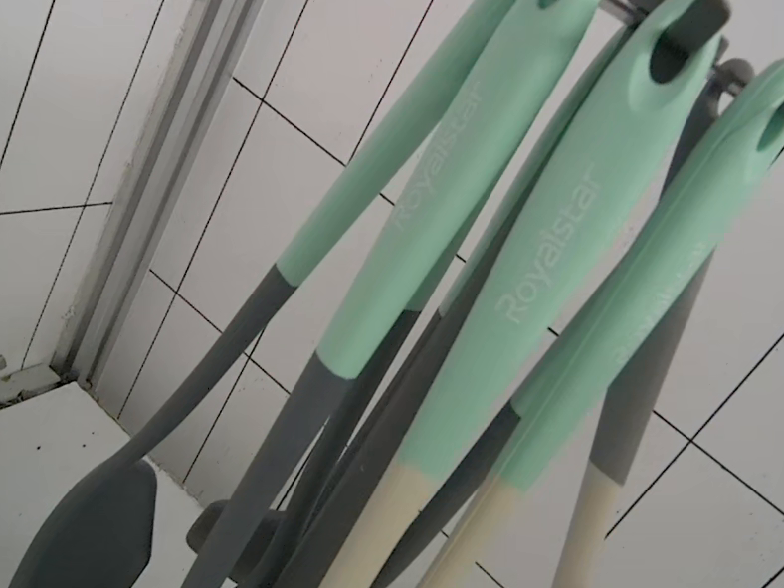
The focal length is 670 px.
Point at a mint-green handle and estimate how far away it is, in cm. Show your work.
Pixel: (620, 137)
Edge pixels: (417, 466), (656, 80)
Apparent size = √((656 − 417)² + (466 − 80)²) = 454 px
Physical size ≈ 8.9 cm
Distance = focal length × physical size / apparent size = 670 × 8.9 / 454 = 13.1 cm
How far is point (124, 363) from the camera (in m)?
0.560
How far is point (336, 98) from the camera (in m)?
0.451
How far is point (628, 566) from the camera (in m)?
0.432
